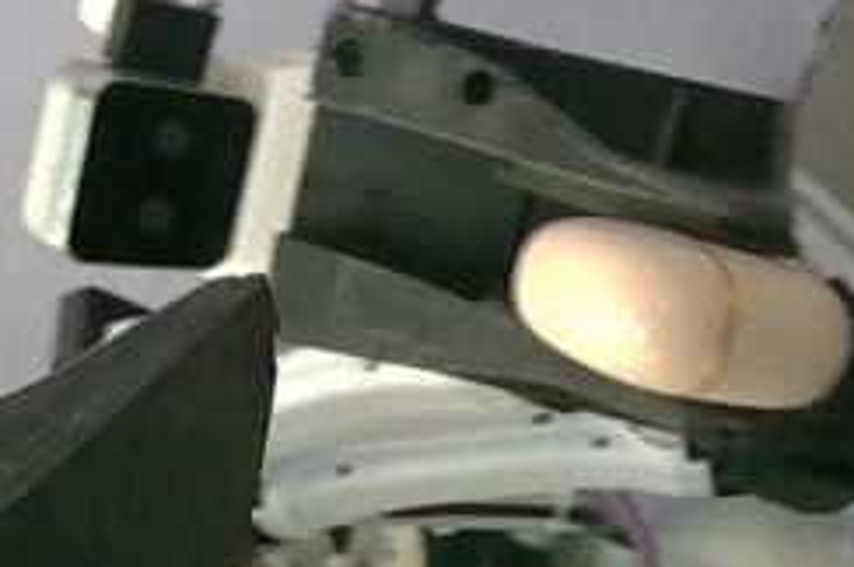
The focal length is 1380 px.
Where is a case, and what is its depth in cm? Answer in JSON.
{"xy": [680, 313], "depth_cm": 20.3}
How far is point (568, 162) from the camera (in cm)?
24.9
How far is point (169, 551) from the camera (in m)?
0.115
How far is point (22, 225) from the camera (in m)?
0.781
